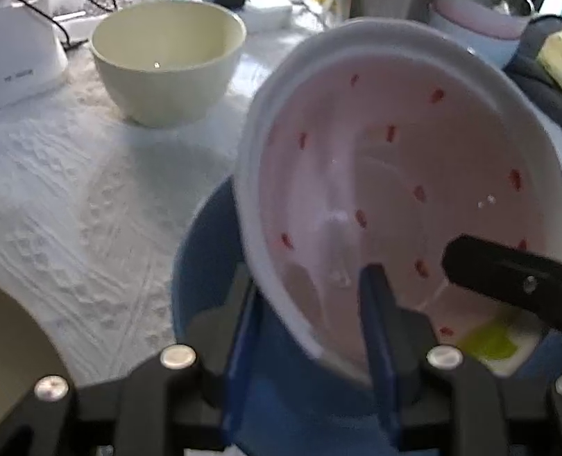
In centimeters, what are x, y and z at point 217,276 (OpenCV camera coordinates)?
(-2.4, 1.9, 16.0)

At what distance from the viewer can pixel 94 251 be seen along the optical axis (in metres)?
0.236

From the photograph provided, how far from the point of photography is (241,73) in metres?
0.366

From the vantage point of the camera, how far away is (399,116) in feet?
0.513

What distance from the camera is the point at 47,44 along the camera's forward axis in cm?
32.1

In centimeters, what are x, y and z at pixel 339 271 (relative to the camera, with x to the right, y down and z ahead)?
(2.1, 1.6, 15.2)

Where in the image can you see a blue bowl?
(312, 446)

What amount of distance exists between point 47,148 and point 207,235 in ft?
0.640

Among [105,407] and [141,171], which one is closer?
[105,407]

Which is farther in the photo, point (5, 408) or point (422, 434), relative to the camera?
point (5, 408)

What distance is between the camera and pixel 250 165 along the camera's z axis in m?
0.103

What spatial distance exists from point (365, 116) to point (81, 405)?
0.132 meters

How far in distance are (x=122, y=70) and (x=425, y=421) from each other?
0.840 ft

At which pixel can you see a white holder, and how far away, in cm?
(10,51), 29.6 cm

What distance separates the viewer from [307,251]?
0.478ft

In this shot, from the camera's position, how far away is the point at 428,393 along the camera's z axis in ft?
0.245

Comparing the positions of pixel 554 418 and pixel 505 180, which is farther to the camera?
pixel 505 180

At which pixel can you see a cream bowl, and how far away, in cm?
[166,58], 33.5 cm

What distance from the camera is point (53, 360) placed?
0.158 meters

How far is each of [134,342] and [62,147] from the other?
0.532 ft
